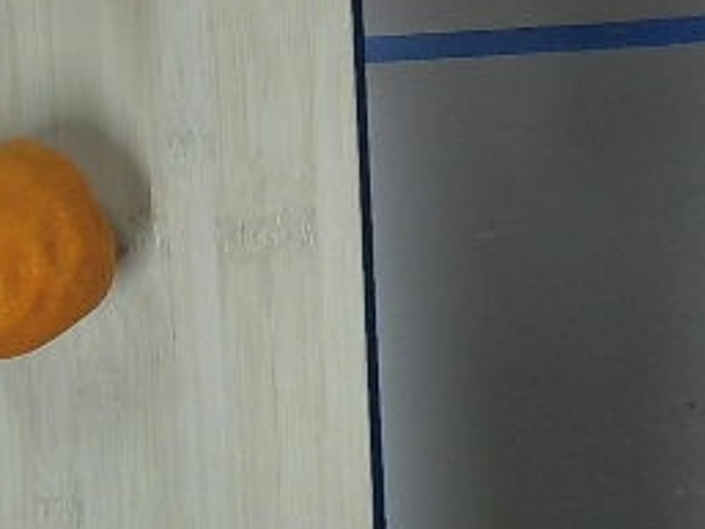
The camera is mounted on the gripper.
Input: What's the distance to the point at column 355, row 311 from the camera position? (Unit: millimeters)
Output: 488 mm
Input: How far away from the viewer does the point at column 621, row 124 sit? (Unit: millimeters)
Output: 486 mm
Input: How long would a straight line from the point at column 434, row 204 to the point at column 116, row 302 be? (Unit: millimeters)
Output: 129 mm
